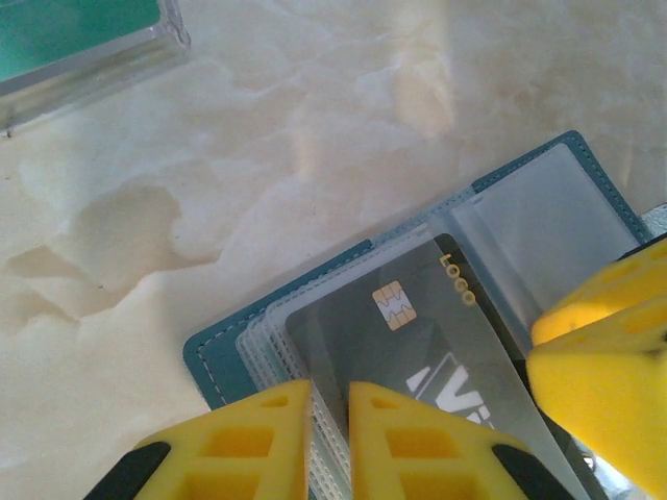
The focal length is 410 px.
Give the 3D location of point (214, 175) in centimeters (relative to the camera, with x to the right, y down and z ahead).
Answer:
(-3.1, -2.1, 11.3)

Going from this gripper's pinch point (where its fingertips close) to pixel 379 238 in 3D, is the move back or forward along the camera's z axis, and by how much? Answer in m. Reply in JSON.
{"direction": "forward", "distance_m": 0.026}

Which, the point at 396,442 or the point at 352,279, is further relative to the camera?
the point at 352,279

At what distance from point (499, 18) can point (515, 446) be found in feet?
0.555

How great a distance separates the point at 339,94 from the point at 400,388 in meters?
0.092

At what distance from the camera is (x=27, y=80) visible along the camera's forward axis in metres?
0.097

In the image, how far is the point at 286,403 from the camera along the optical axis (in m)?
0.080

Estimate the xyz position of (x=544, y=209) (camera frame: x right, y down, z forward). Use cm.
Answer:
(7.3, -1.5, 13.7)

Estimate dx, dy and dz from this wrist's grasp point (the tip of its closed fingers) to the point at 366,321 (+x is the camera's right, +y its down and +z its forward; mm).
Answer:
(9, -17, 10)

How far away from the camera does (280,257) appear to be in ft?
0.368

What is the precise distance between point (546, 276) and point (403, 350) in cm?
5.9

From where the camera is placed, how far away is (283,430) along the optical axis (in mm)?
69

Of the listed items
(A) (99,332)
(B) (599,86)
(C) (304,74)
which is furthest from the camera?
(B) (599,86)

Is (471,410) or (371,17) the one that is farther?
(371,17)

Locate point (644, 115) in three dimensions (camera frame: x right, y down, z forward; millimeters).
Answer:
(141, -62, 180)

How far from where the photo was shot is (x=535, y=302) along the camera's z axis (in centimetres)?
12.5

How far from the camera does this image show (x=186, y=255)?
0.344 ft

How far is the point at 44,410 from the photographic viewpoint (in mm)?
87

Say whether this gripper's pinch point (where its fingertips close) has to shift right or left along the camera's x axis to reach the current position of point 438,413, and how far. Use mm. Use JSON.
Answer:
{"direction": "right", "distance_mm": 20}

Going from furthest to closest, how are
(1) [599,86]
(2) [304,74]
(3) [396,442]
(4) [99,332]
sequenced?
1. (1) [599,86]
2. (2) [304,74]
3. (4) [99,332]
4. (3) [396,442]

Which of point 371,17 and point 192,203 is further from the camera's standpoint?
point 371,17

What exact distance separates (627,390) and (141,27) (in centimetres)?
13.7

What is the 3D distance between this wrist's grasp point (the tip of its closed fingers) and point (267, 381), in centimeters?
1.6

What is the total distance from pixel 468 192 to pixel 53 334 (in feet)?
0.400

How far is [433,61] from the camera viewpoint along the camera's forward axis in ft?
0.489

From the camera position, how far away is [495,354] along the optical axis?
0.358 feet

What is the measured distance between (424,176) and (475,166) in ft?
0.072
